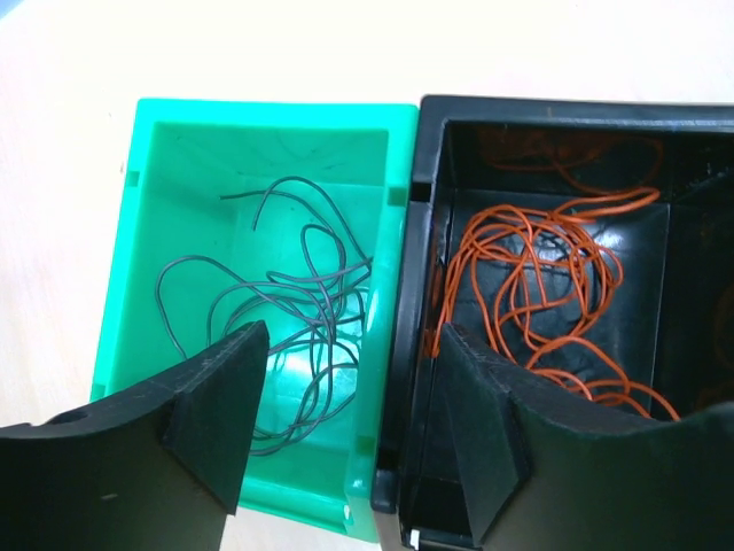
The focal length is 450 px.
**Does the end effector have to travel left to line up with the glossy black bin seen at 666,327?**
no

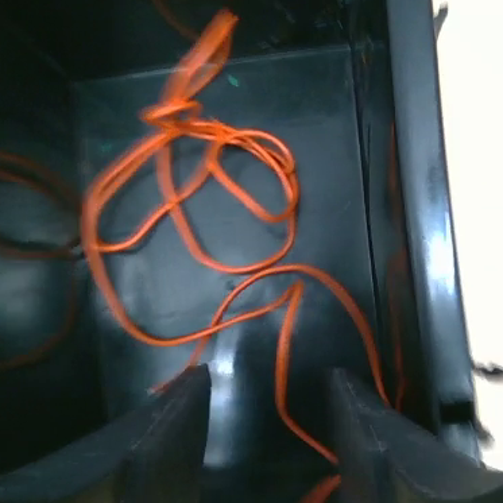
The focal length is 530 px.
**Does the end effector have to travel left to line up with the glossy black bin seen at 46,74?**
yes

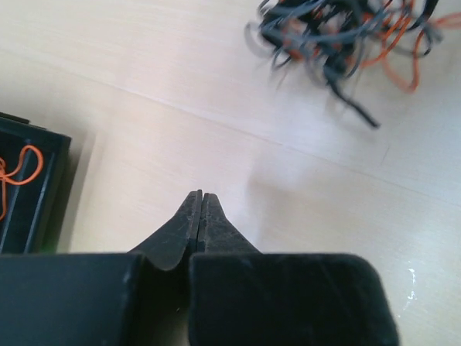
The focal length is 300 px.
**Does the end effector have to travel left to line up with the glossy black bin seen at 18,234?**
yes

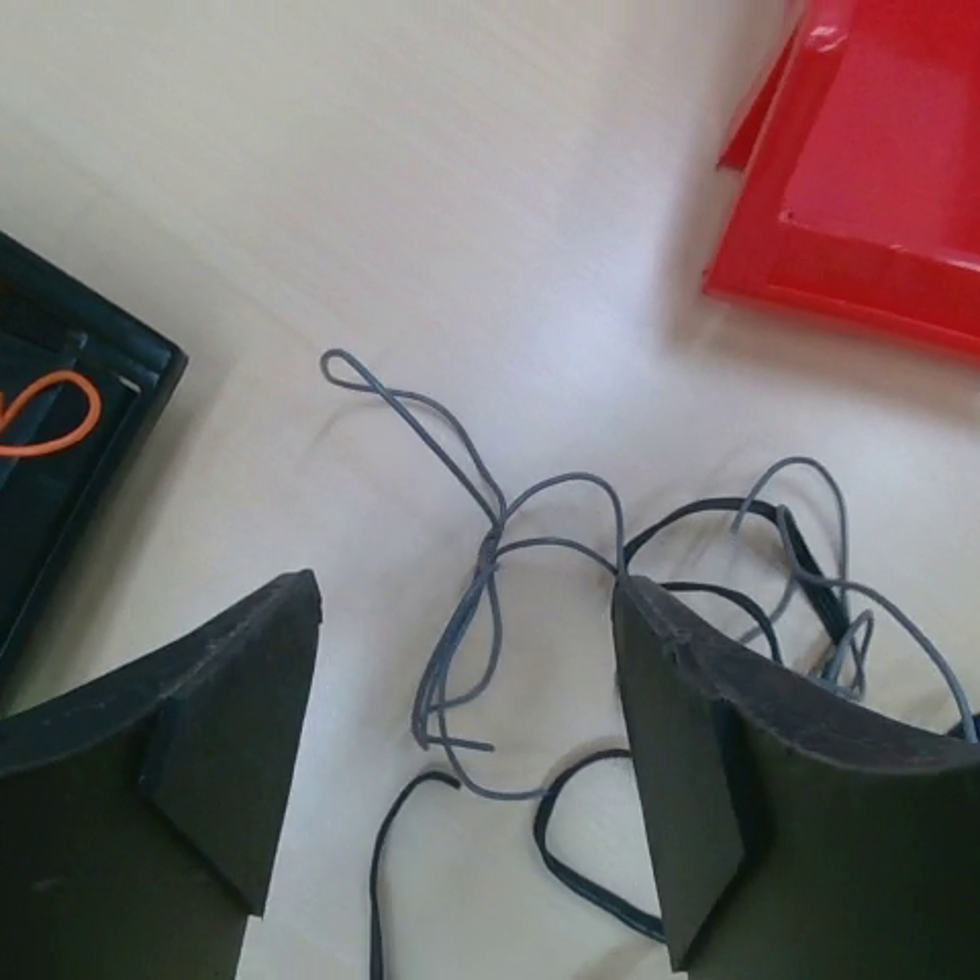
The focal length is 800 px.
**Does the end effector have to travel left to line up with the red bin seen at 936,154?**
no

